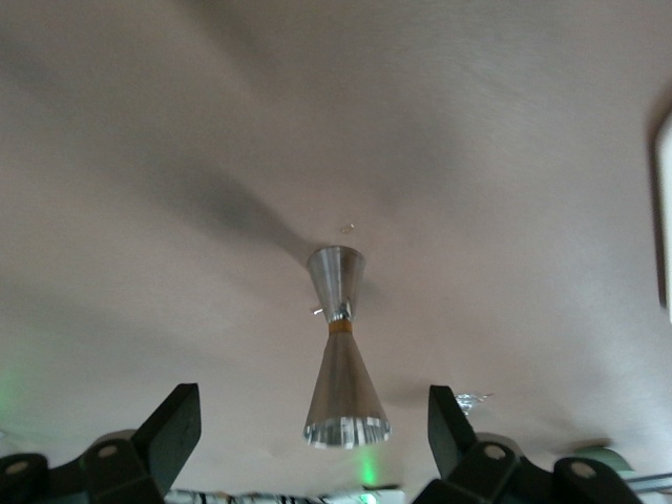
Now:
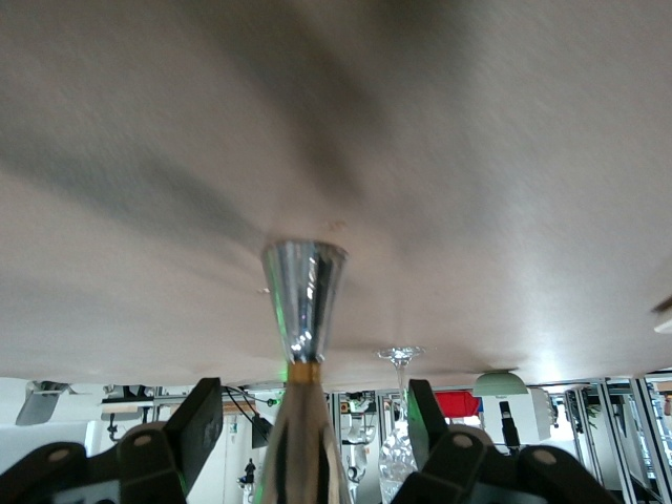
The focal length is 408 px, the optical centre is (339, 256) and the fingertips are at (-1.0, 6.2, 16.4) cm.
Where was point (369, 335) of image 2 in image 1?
[419, 374]
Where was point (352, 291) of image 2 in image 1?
[383, 304]
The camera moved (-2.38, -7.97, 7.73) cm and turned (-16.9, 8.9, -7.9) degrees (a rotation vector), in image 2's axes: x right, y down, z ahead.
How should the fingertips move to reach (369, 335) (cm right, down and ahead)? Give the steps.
Match in image 1: (419, 374)
Lens distortion: small
Without the rotation = (419, 374) rotated by (16.9, -8.9, 7.9) degrees = (345, 255)
Disparity in y = 255 - 335 = -80 px
Pixels from centre = 255 - 256 = -1 px
Depth = (focal length * move down - pixels from centre * move ahead) / disparity = (408 * (-7.97) - (-1) * 7.73) / (-80) = (-3251.76 - (-7.73)) / (-80) = -3244.03 / (-80) = 40.6 cm
Right of the camera = (x - centre x) * depth / focal length = (369 - 339) * 40.6 / 408 = 3.0 cm
Down from the camera = (y - centre y) * depth / focal length = (335 - 256) * 40.6 / 408 = 7.9 cm
Offset = (right, down, depth) - fingertips = (3.0, 7.9, 40.6) - (-1.0, 6.2, 16.4) = (4.0, 1.7, 24.2) cm
If I closed now, would that point be between the fingertips? no
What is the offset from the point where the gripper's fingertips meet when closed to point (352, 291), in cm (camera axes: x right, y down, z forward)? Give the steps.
Match in image 1: (383, 304)
Lens distortion: small
Without the rotation = (383, 304) rotated by (16.9, -8.9, 7.9) degrees = (321, 184)
Disparity in y = 184 - 291 = -107 px
Pixels from centre = 184 - 256 = -72 px
Depth = (focal length * move down - pixels from centre * move ahead) / disparity = (408 * (-7.97) - (-72) * 7.73) / (-107) = (-3251.76 - (-556.56)) / (-107) = -2695.2 / (-107) = 25.2 cm
Right of the camera = (x - centre x) * depth / focal length = (352 - 339) * 25.2 / 408 = 0.8 cm
Down from the camera = (y - centre y) * depth / focal length = (291 - 256) * 25.2 / 408 = 2.2 cm
Offset = (right, down, depth) - fingertips = (0.8, 2.2, 25.2) - (-1.0, 6.2, 16.4) = (1.8, -4.0, 8.8) cm
If I closed now, would that point be between the fingertips? no
